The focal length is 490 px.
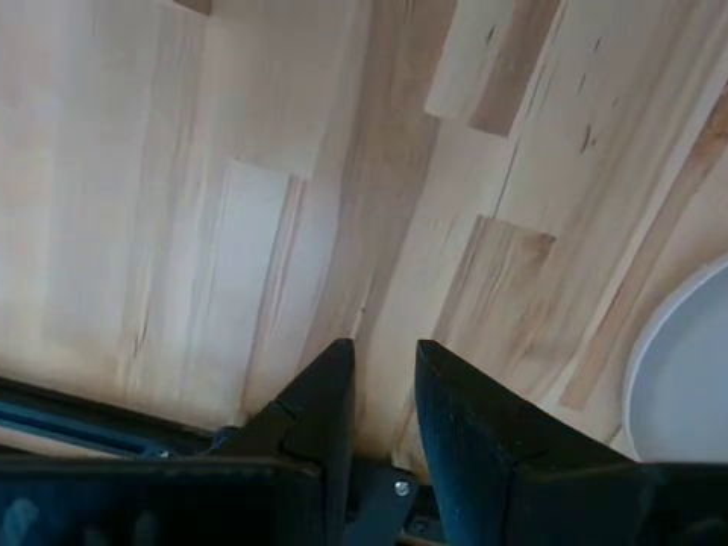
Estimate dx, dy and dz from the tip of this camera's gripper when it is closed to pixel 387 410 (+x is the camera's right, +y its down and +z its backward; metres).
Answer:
(0.008, 0.065, -0.196)

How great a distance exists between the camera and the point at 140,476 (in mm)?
34

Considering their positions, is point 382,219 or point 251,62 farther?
point 382,219

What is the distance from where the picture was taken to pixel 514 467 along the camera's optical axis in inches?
2.33

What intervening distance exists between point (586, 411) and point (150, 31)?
320mm

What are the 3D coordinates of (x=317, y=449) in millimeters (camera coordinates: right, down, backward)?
(-6, 22, -60)

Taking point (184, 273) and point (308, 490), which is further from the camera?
point (184, 273)

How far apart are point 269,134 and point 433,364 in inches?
7.43

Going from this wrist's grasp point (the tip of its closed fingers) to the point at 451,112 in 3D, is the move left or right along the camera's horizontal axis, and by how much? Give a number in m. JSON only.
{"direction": "right", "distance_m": 0.037}

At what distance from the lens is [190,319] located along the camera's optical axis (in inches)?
11.20

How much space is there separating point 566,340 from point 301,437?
0.257m

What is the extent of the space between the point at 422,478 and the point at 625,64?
26.4 centimetres

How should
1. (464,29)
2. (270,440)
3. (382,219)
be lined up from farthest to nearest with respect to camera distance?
(382,219) → (464,29) → (270,440)

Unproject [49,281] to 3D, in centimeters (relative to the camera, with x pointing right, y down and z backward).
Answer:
(-18.3, 0.5, -27.7)

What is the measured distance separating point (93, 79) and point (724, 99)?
30.7cm

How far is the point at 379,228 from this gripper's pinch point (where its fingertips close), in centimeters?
16.1

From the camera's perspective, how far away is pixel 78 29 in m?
0.231

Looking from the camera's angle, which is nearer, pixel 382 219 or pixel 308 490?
pixel 308 490

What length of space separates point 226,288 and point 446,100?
0.508ft

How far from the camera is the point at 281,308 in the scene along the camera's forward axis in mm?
281

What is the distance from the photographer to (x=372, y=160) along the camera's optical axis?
0.252 metres

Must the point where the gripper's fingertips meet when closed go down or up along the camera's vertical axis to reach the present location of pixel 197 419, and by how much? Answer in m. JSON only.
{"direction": "down", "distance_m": 0.074}

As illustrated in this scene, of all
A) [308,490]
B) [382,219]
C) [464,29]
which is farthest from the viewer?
[382,219]

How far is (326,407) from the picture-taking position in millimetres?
72

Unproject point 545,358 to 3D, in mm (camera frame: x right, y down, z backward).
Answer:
(106, 50, -291)

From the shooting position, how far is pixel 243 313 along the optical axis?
28.3 cm

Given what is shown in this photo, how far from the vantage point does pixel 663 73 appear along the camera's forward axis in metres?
0.236
